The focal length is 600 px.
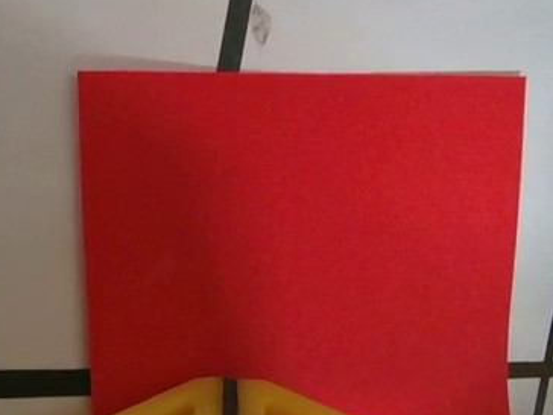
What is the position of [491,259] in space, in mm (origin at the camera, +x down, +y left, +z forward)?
(11, -45, 131)

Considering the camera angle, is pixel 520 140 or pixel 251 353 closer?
pixel 251 353

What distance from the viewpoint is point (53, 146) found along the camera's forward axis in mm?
76

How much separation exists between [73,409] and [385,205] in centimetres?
6.3

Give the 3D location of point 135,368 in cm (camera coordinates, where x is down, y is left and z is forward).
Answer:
(2.4, 2.1, 8.8)

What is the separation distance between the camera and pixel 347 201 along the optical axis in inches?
4.17

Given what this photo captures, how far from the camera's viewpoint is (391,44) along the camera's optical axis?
107mm

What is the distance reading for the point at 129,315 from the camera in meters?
0.086

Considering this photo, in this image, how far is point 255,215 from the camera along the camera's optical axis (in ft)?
0.314

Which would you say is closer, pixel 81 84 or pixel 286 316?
pixel 81 84

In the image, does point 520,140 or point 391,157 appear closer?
point 391,157

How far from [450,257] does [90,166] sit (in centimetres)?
7.6

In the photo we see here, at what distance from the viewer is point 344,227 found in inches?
4.19

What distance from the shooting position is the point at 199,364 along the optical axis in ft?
0.308

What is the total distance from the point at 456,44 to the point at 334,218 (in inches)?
1.67

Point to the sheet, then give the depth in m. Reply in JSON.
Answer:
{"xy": [301, 234], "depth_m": 0.101}

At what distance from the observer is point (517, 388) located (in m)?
0.144
